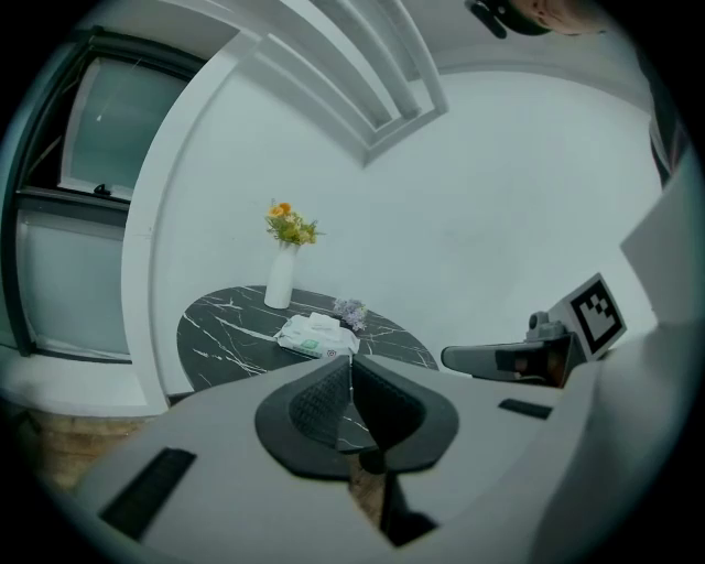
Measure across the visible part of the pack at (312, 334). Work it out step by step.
True size ≈ 19.0 cm
Edges: (283, 326), (358, 347)
Size in pixels = √((358 - 283)² + (347 - 326)²) = 78 px
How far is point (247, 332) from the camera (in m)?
0.363
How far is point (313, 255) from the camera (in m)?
0.949
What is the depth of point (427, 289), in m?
0.728
